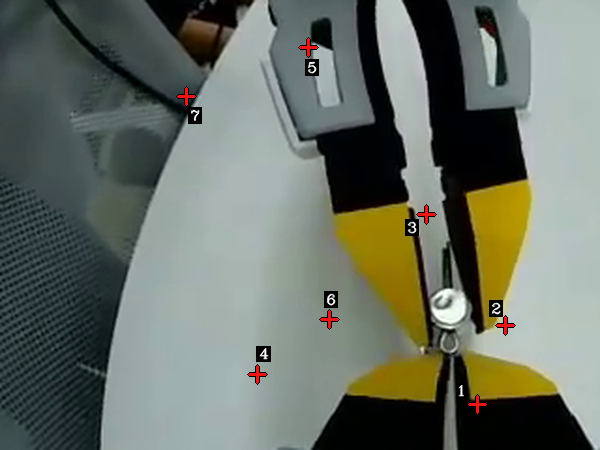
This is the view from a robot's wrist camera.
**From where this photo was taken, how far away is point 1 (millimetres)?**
78 millimetres

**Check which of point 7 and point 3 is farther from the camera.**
point 7

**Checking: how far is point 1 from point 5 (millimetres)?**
102 millimetres

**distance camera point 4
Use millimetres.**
182 millimetres

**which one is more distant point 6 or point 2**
point 6

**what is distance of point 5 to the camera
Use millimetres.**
104 millimetres

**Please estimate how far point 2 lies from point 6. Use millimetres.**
83 millimetres

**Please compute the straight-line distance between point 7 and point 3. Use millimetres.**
216 millimetres

